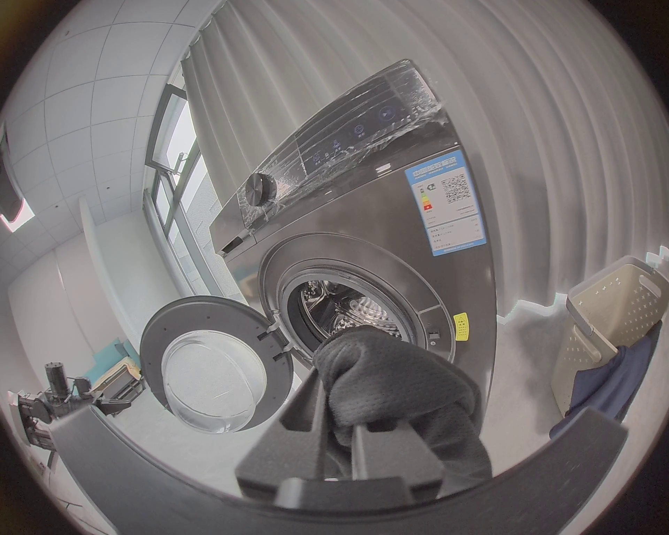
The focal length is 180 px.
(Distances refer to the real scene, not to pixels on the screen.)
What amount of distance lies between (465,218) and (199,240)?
9.158 ft

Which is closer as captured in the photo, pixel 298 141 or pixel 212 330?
pixel 298 141

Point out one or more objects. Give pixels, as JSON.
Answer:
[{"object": "blue garment", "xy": [613, 384]}]

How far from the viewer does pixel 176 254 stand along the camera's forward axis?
2647 millimetres

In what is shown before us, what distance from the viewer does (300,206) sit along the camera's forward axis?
26.4 cm

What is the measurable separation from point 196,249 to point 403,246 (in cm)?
285.6

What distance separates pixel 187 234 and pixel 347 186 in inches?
113.51

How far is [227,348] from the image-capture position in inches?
15.28

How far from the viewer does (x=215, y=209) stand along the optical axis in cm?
166.5

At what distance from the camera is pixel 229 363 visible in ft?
1.221

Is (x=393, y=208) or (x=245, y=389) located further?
(x=245, y=389)

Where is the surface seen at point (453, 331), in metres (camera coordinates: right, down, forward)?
(0.176, 0.097, 0.234)

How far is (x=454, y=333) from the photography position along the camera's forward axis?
0.768 feet

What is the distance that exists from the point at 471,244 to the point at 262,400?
0.616 m

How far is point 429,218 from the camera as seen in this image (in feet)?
0.624

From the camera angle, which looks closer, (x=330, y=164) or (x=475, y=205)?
(x=475, y=205)

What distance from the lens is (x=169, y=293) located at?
8.747 ft

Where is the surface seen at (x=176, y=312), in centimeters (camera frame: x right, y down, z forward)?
(-38.6, 11.1, 34.4)
